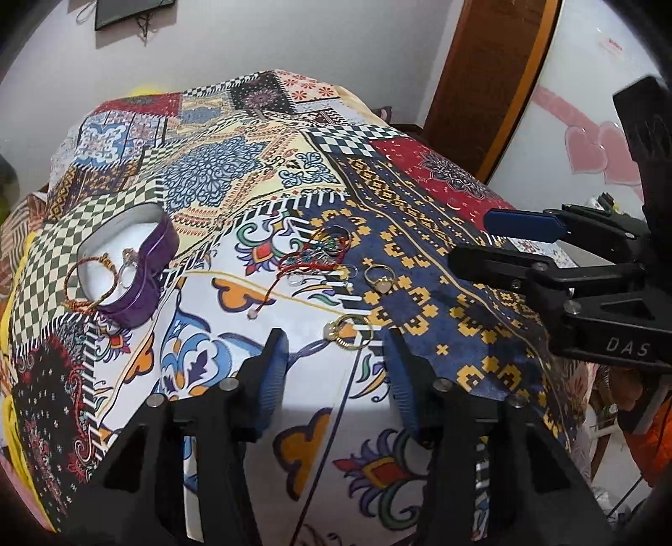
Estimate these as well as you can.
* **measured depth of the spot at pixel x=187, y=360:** 112 mm.
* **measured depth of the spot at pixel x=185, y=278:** 163 mm.
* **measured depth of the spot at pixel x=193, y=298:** 140 mm.
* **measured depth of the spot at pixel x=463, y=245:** 125 mm.
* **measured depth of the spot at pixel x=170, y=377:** 109 mm.
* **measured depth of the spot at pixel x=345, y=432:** 91 mm.
